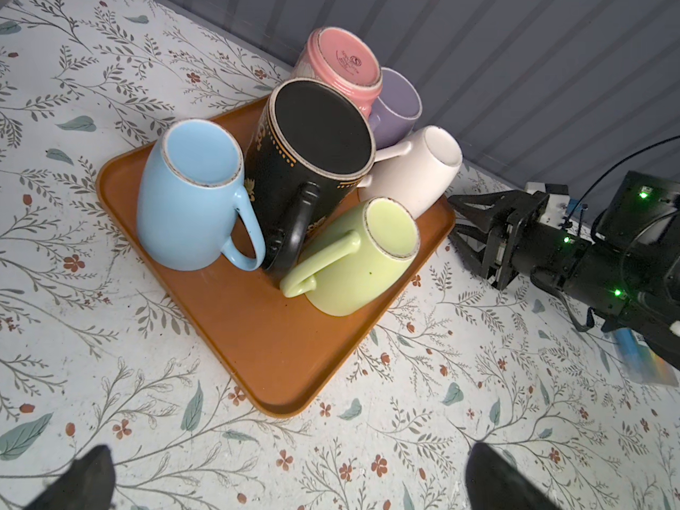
(1) In a horizontally flipped copy of this photo, which side would the yellow-green mug near <361, 253> be on compared with the light blue mug near <194, 196>, right or left?
Solution: left
(2) If the photo were rotated 180 degrees, which side of the pink mug near <337, 57> would the light blue mug near <194, 196> be on, right or left?
Solution: right
(3) If paint floods the photo upward from the bottom, does the yellow-green mug near <361, 253> stay clear of it longer than the pink mug near <337, 57>?
Solution: no
